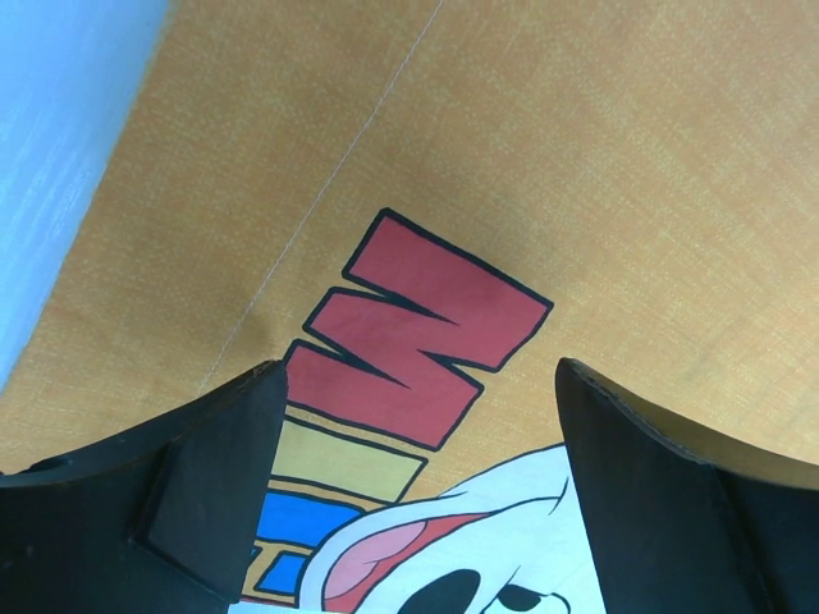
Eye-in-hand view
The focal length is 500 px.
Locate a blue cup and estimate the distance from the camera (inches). I can't find the blue cup in this picture.
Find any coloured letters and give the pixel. column 422, row 326
